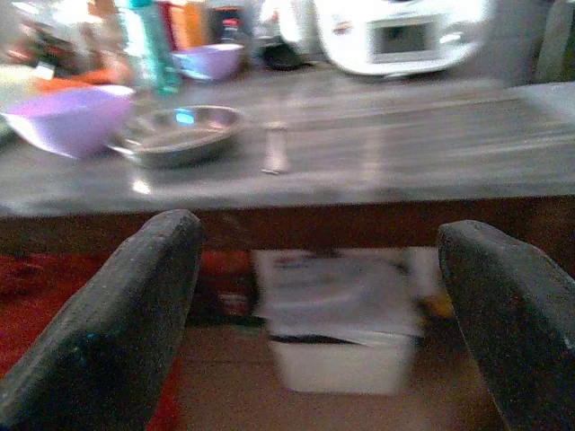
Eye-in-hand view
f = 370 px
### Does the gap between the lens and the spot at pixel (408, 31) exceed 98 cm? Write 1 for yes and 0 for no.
0

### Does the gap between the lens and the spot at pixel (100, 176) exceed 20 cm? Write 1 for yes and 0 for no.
1

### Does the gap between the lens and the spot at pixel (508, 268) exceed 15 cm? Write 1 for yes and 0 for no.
0

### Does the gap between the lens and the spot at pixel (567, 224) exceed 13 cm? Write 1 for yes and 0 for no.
1

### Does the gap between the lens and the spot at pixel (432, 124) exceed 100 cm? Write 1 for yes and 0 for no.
0

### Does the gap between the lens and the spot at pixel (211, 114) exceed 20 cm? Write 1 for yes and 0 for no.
1

